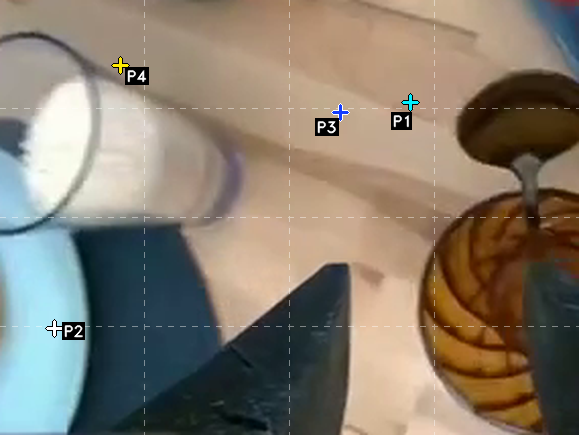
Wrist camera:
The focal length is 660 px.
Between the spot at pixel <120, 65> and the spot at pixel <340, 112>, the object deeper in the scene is the spot at pixel <120, 65>.
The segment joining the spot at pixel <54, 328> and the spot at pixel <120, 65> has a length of 17.3 cm.
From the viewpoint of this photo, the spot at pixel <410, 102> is 37.3 cm away.
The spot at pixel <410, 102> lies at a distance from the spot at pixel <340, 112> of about 4.3 cm.
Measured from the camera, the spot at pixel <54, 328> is 44.8 cm away.
